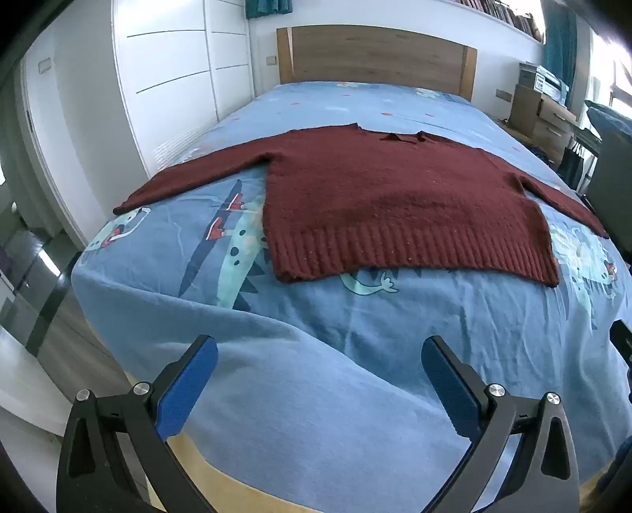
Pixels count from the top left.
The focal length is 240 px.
the surface at (488,351) z-depth: 17.6 centimetres.
the surface at (331,176) depth beyond the surface at (417,239): 8.0 centimetres.
the surface at (432,85) depth estimate: 122.2 centimetres.
the surface at (404,279) distance to camera: 23.3 centimetres.
the surface at (363,85) compared to the surface at (511,162), nearer: The surface at (511,162).
the surface at (331,176) ↔ the surface at (432,85) distance: 161.9 centimetres.
